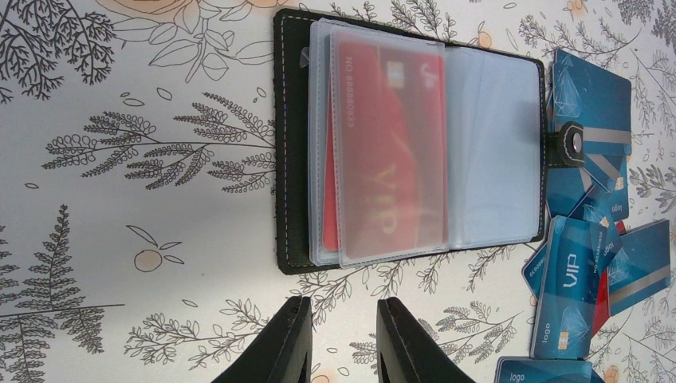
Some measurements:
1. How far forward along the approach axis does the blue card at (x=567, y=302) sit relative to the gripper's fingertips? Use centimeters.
approx. 9.3 centimeters
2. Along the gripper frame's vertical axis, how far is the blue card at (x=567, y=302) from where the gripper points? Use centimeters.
down: 8.1 centimeters
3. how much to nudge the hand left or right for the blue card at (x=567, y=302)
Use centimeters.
right: 13.8 centimeters
